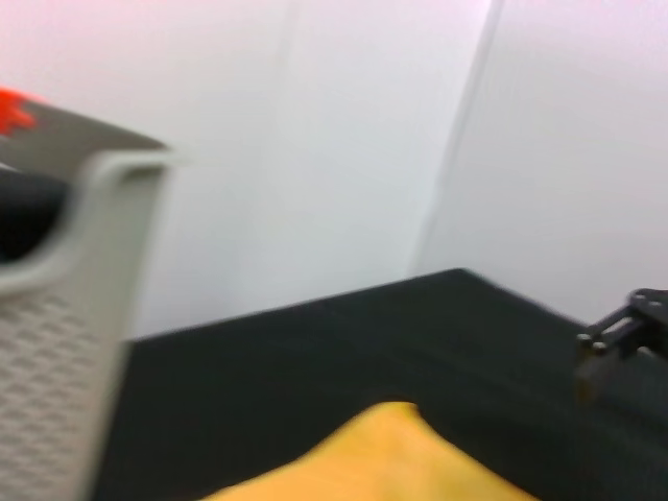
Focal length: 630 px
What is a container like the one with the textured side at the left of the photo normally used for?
It is normally used for storing or carrying household items.

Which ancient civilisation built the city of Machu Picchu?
Machu Picchu was built by the Inca civilisation.

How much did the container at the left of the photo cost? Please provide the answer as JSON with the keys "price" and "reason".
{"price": null, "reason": "The price of the container cannot be determined from the photo."}

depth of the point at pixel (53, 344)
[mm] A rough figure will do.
228 millimeters.

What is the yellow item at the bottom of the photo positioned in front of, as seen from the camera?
The yellow item is in front of a black surface.

